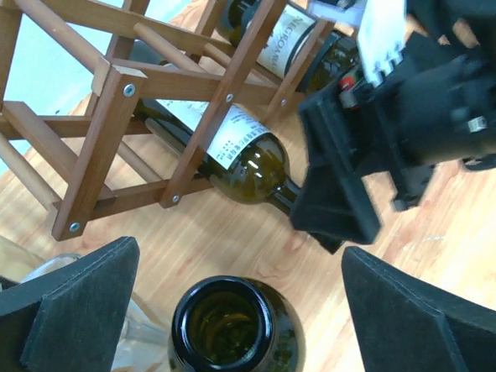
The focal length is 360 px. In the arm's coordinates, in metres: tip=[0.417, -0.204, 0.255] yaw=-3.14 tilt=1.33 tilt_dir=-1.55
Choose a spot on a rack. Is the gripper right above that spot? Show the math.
Rack: at (2, 121)
Going straight down, the gripper lands at: (255, 329)
Gap right in the image ~ -0.190 m
Gap up in the image ~ 0.126 m
Image right, in the arm's axes = (cos(yaw), sin(yaw)) = (cos(-3.14), sin(-3.14)) = (-1.000, -0.002)
Image up, in the arm's axes = (-sin(yaw), cos(yaw)) = (0.002, -1.000)
Move = gap right * image right + gap up * image up = -0.190 * (-1.000, -0.002) + 0.126 * (0.002, -1.000) = (0.190, -0.126) m
New position = tip + move = (0.417, -0.204) + (0.190, -0.126) = (0.607, -0.330) m
Distance to move = sqrt(0.190**2 + (-0.126)**2) = 0.228 m
Lined up (within 0.02 m)? 0.228 >= 0.02, so no
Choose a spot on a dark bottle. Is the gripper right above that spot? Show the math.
Dark bottle: at (245, 163)
Going straight down, the gripper lands at: (255, 329)
Gap right in the image ~ -0.006 m
Gap up in the image ~ 0.127 m
Image right, in the arm's axes = (cos(yaw), sin(yaw)) = (cos(-3.14), sin(-3.14)) = (-1.000, -0.002)
Image up, in the arm's axes = (-sin(yaw), cos(yaw)) = (0.002, -1.000)
Move = gap right * image right + gap up * image up = -0.006 * (-1.000, -0.002) + 0.127 * (0.002, -1.000) = (0.006, -0.127) m
New position = tip + move = (0.417, -0.204) + (0.006, -0.127) = (0.423, -0.331) m
Distance to move = sqrt(0.006**2 + (-0.127)**2) = 0.127 m
Lined up (within 0.02 m)? 0.127 >= 0.02, so no
